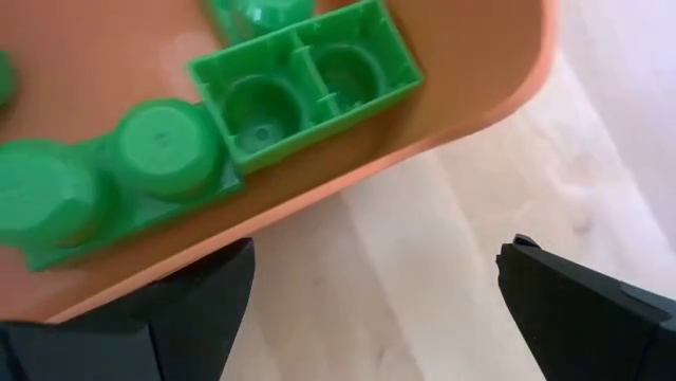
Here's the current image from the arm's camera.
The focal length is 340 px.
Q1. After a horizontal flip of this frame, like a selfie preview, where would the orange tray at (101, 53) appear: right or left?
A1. Right.

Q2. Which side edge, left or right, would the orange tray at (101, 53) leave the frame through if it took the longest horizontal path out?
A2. Right.

